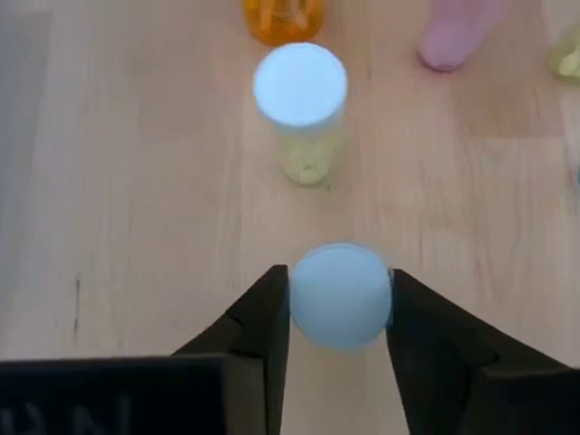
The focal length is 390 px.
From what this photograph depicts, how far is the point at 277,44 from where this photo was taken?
0.610 feet

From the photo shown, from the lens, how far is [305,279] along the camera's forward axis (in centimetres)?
9.4

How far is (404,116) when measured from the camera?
0.561ft

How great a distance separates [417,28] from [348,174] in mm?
80

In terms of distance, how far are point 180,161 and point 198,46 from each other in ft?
0.194

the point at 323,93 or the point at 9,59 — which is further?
the point at 9,59

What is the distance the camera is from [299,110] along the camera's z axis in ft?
0.348

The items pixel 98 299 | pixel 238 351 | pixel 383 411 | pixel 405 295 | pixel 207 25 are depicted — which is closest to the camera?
pixel 238 351

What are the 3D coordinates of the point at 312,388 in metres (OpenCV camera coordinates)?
(0.009, 0.065, 0.147)

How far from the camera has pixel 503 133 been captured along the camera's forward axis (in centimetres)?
16.5

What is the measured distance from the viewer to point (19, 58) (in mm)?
197

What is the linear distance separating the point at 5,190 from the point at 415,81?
190 mm

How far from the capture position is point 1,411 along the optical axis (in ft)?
0.119

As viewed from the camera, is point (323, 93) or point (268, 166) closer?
point (323, 93)

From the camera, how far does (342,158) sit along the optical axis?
16.9cm

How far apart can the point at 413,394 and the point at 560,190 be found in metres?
0.121

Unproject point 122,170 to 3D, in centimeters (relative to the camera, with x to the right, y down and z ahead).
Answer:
(-7.4, -2.1, 17.7)
